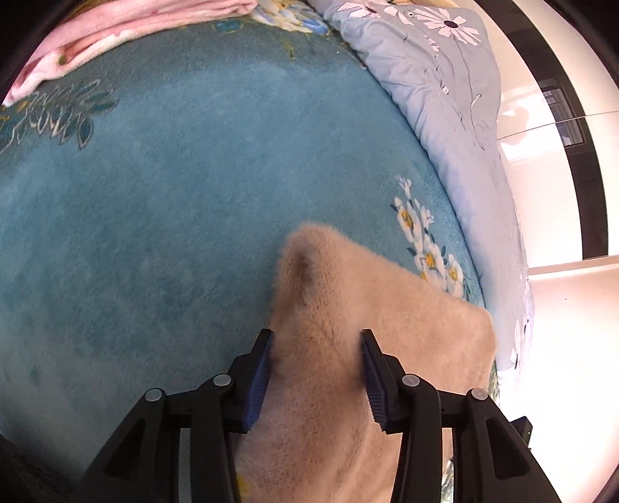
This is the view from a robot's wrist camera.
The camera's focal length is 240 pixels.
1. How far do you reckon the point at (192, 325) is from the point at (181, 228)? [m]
0.052 metres or so.
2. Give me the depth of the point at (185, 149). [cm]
About 11.7 centimetres.
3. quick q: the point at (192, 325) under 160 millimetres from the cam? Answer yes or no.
yes
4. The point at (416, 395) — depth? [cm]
It's roughly 6.6 centimetres from the lens.
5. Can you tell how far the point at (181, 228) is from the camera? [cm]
That's 11.3 centimetres.
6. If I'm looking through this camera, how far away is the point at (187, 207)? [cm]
11.6 centimetres or so.
